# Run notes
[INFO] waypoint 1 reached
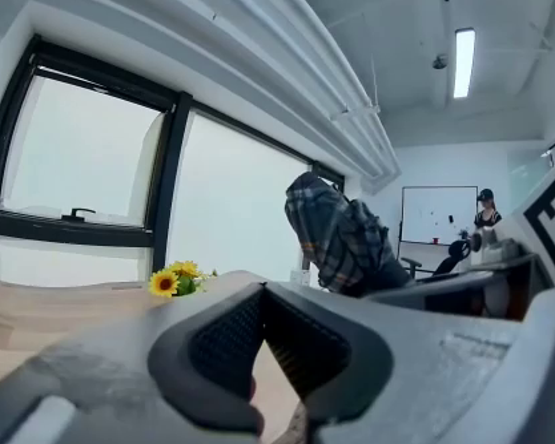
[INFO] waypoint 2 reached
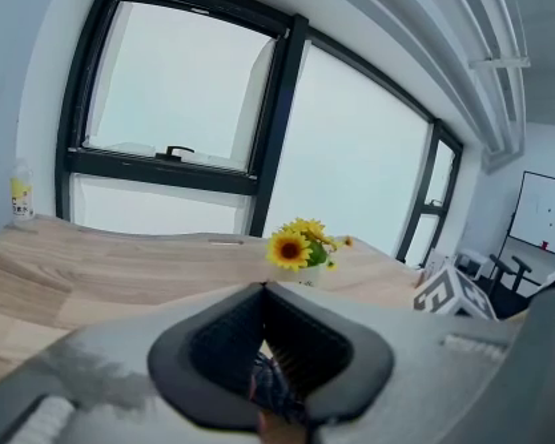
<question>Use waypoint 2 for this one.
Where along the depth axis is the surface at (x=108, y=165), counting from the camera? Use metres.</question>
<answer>0.623 m</answer>
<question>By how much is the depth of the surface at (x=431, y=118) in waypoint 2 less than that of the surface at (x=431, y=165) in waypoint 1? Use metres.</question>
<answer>1.415 m</answer>
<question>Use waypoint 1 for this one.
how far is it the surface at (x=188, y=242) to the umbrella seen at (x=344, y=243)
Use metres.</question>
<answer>1.233 m</answer>
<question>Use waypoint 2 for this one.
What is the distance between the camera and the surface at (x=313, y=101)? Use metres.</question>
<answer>0.947 m</answer>
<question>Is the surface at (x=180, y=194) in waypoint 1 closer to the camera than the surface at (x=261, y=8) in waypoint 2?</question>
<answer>No</answer>
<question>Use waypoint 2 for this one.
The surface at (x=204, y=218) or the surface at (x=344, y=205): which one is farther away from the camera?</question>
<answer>The surface at (x=344, y=205)</answer>
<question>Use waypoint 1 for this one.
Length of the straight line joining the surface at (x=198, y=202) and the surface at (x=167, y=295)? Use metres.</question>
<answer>0.826 m</answer>
